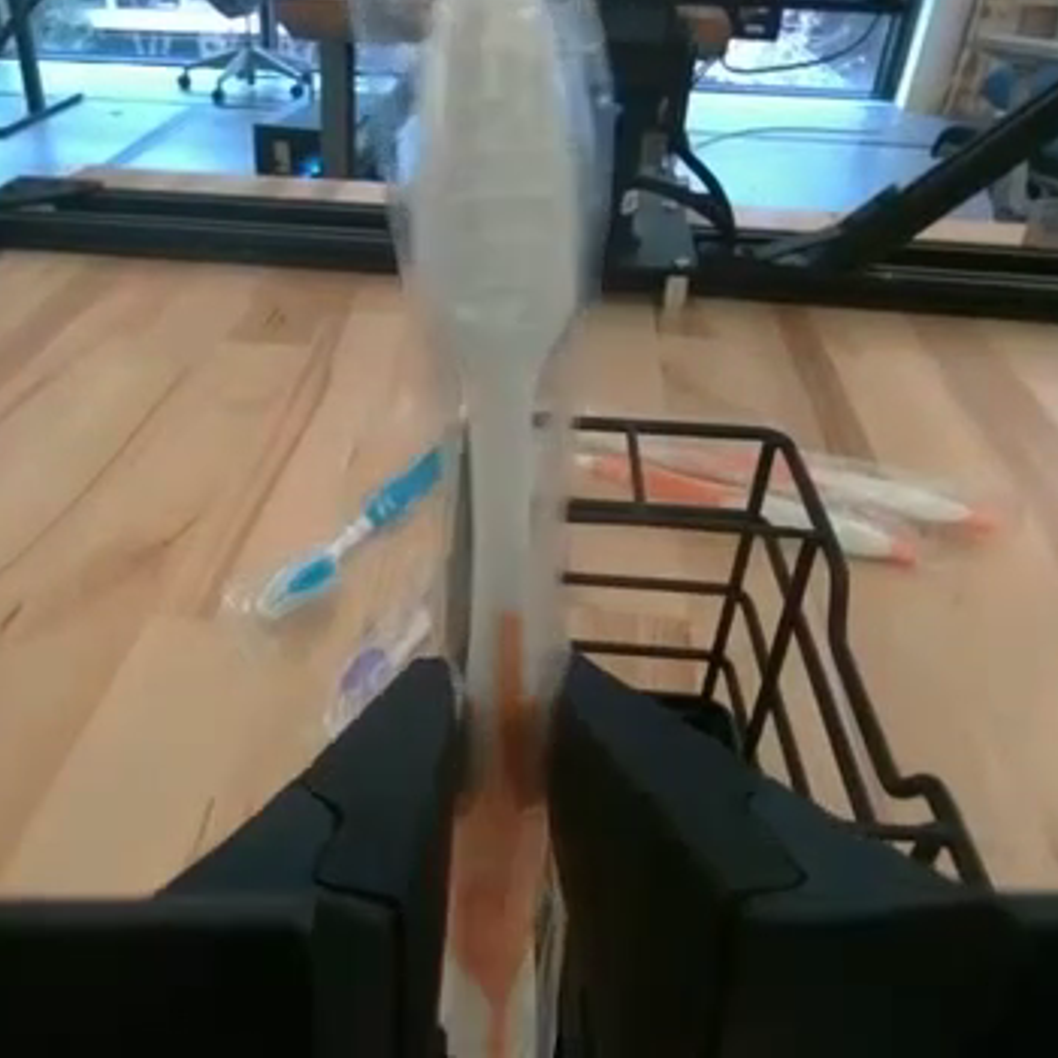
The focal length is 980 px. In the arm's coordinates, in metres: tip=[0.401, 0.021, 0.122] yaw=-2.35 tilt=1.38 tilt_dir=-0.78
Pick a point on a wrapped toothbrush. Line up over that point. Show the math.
Wrapped toothbrush: at (497, 331)
Going straight down, the gripper lands at: (504, 694)
Gap right in the image ~ -0.003 m
Gap up in the image ~ 0.010 m
Image right, in the arm's axes = (cos(yaw), sin(yaw)) = (cos(-2.35), sin(-2.35)) = (-0.703, -0.711)
Image up, in the arm's axes = (-sin(yaw), cos(yaw)) = (0.711, -0.703)
Move = gap right * image right + gap up * image up = -0.003 * (-0.703, -0.711) + 0.010 * (0.711, -0.703) = (0.009, -0.005) m
New position = tip + move = (0.401, 0.021) + (0.009, -0.005) = (0.410, 0.016) m
Distance to move = sqrt(0.009**2 + (-0.005)**2) = 0.010 m
Already lined up (within 0.02 m)? 0.010 < 0.02, so yes
